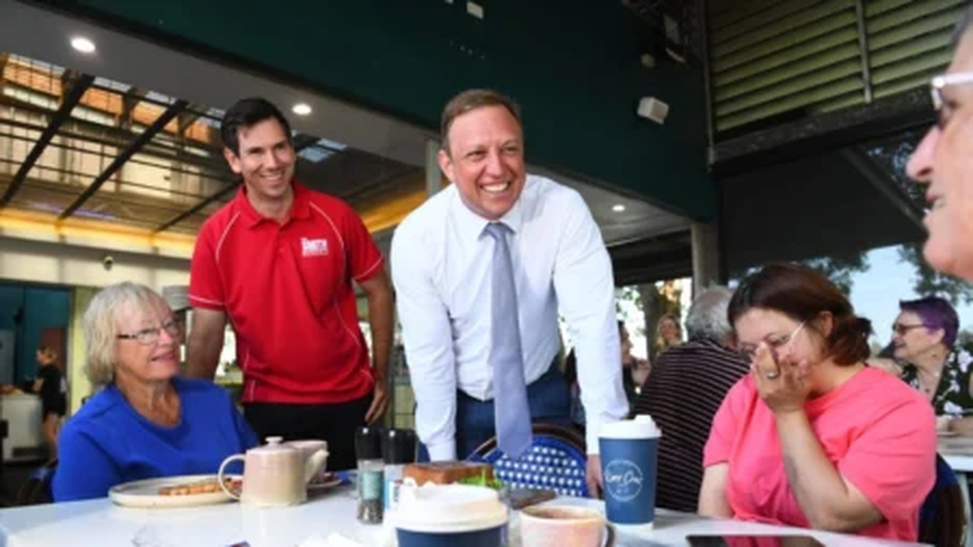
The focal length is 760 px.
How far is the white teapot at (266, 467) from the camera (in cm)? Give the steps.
Edges: (220, 465), (315, 475)
Physical size ~ 16.6 cm
Size in the image = sqrt((315 - 220)**2 + (475 - 465)**2) = 96 px
Distance from the camera = focal length * physical size / size in the image = 760 * 16.6 / 96 = 131.4 cm
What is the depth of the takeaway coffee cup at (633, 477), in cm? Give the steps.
Edges: (636, 414), (636, 527)
Physical size ~ 15.8 cm
Size in the image = 527 - 414 = 113 px
Distance from the camera = focal length * physical size / size in the image = 760 * 15.8 / 113 = 106.3 cm
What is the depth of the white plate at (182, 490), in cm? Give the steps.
Edges: (109, 490), (238, 483)
Physical size ~ 22.3 cm
Size in the image = sqrt((238 - 109)**2 + (490 - 483)**2) = 129 px
Distance from the camera = focal length * physical size / size in the image = 760 * 22.3 / 129 = 131.4 cm
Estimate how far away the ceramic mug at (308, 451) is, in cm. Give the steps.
Edges: (293, 439), (321, 478)
Physical size ~ 9.3 cm
Size in the image = sqrt((321 - 293)**2 + (478 - 439)**2) = 48 px
Distance from the camera = focal length * physical size / size in the image = 760 * 9.3 / 48 = 147.3 cm
